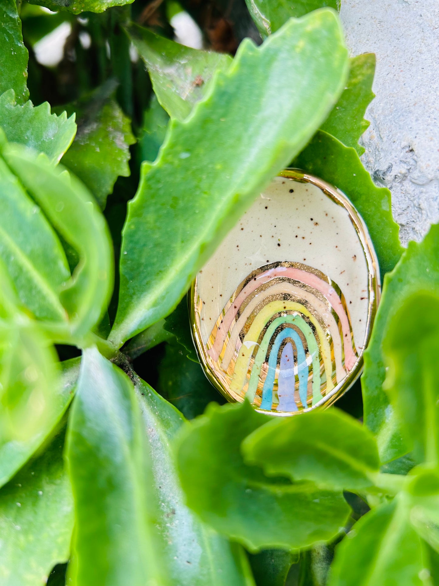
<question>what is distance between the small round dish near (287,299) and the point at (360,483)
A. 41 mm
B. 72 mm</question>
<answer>B</answer>
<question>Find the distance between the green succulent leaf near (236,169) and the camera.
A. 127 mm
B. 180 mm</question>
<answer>B</answer>
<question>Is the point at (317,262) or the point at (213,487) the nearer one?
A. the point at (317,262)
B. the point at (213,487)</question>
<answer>B</answer>
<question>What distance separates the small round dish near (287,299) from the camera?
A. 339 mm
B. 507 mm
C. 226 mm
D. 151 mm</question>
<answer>C</answer>
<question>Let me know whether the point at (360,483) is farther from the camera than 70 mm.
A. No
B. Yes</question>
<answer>B</answer>
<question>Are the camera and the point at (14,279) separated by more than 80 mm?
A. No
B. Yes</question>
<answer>B</answer>
